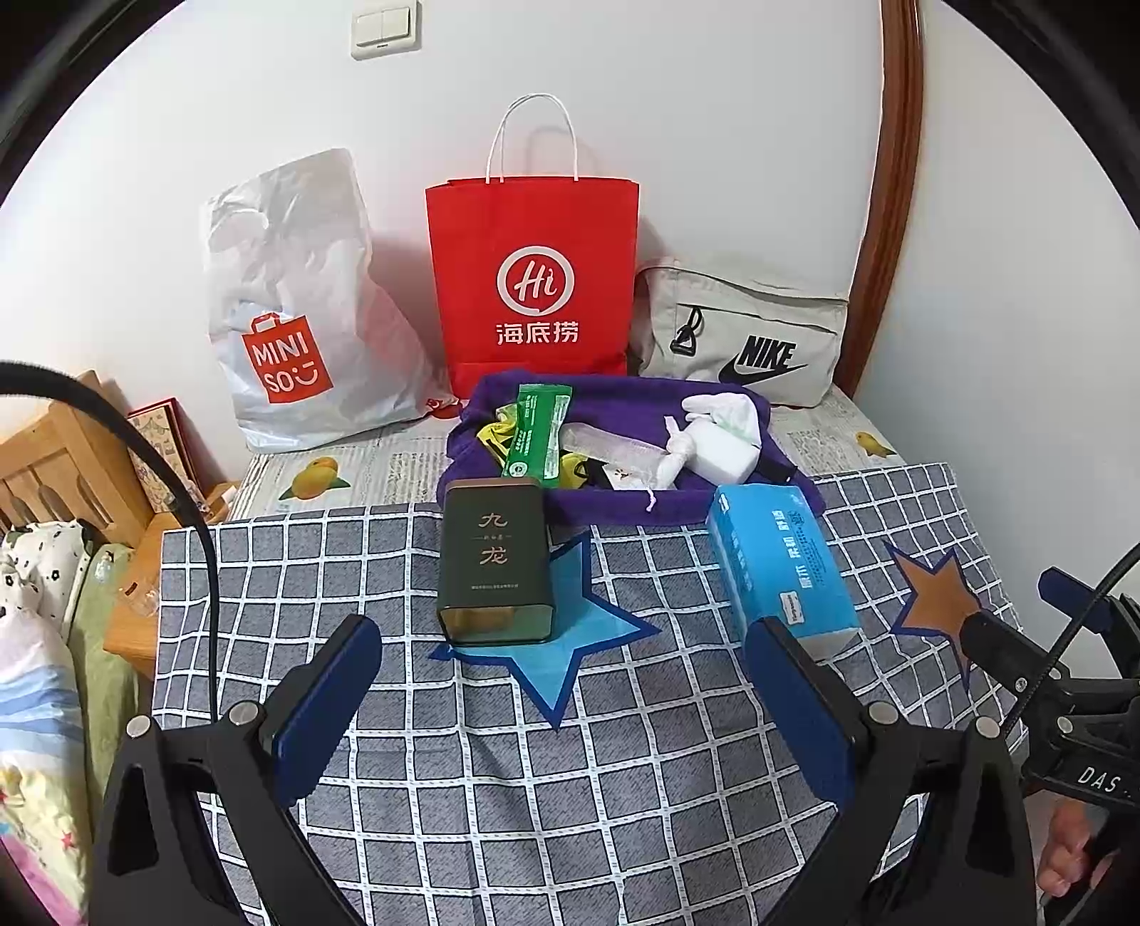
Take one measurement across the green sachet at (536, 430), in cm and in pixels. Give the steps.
Real size ≈ 4.6 cm
Edges: (514, 427), (559, 435)
Size in the image = √((559 − 514)² + (435 − 427)²) = 46 px
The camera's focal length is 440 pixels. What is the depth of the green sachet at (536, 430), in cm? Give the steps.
Depth = focal length × real size ÷ size in the image = 440 × 4.6 ÷ 46 = 44.0 cm
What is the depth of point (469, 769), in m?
0.240
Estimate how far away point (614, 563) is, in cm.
37.5
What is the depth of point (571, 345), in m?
0.508
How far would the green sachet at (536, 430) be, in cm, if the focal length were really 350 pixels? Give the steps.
Depth = focal length × real size ÷ size in the image = 350 × 4.6 ÷ 46 = 35.0 cm
